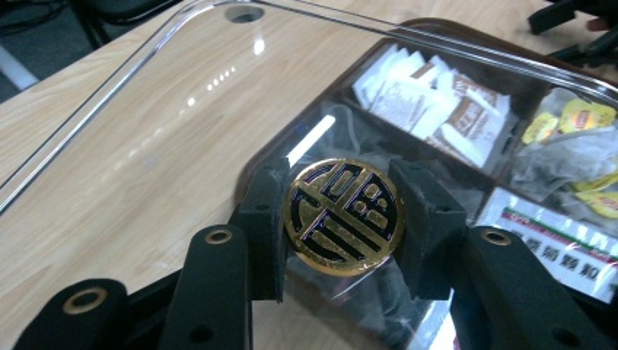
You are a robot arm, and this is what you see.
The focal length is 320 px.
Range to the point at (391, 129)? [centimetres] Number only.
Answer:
22.1
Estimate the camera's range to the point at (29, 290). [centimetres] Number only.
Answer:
21.5
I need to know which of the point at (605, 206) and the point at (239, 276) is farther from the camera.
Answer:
point at (605, 206)
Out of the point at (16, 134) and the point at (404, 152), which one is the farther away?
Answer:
point at (16, 134)
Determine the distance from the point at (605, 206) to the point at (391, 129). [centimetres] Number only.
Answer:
13.1
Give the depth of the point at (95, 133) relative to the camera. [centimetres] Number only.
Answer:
29.0
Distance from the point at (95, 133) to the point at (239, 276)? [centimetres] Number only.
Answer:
30.0
